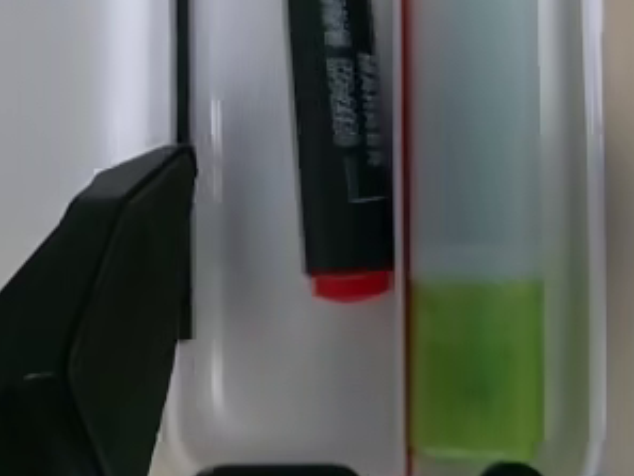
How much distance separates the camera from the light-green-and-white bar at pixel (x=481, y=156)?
6.3 in
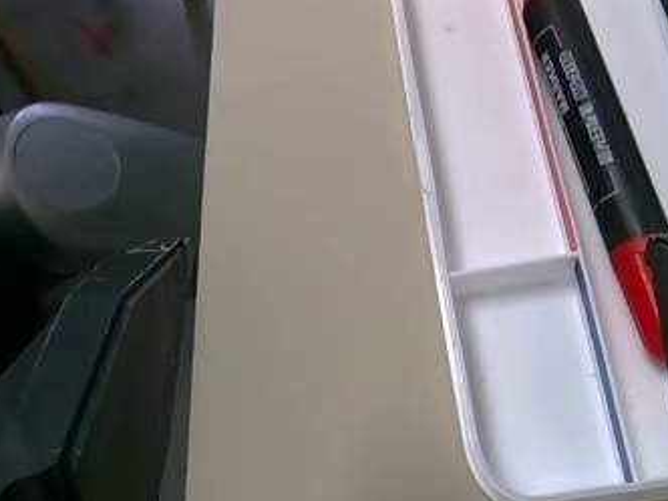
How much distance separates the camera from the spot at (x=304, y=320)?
9.2 in
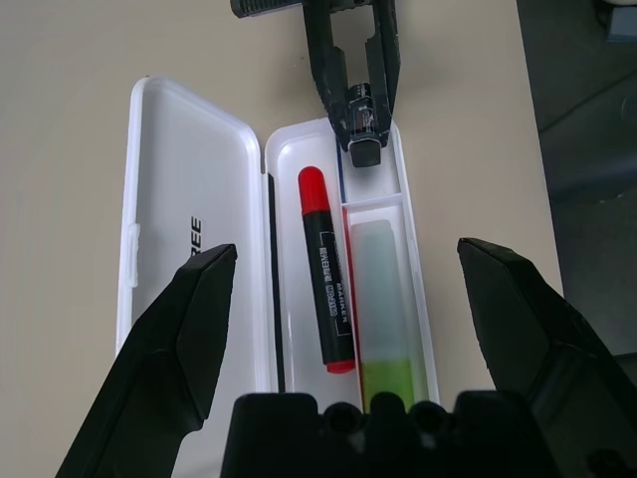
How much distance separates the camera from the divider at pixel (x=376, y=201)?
9.3 in
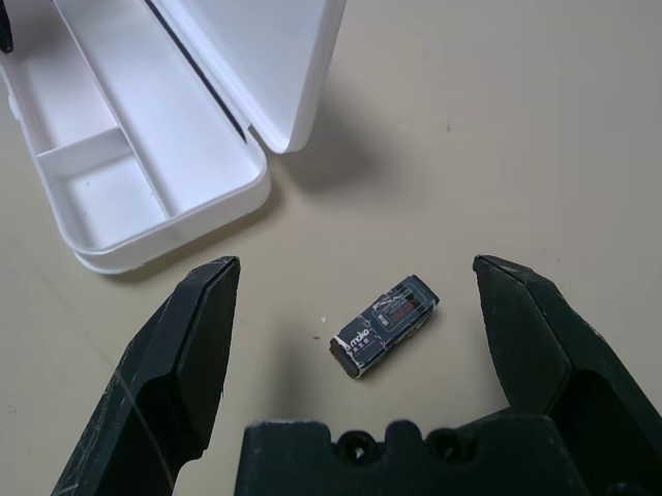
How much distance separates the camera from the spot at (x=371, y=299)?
6.4 in
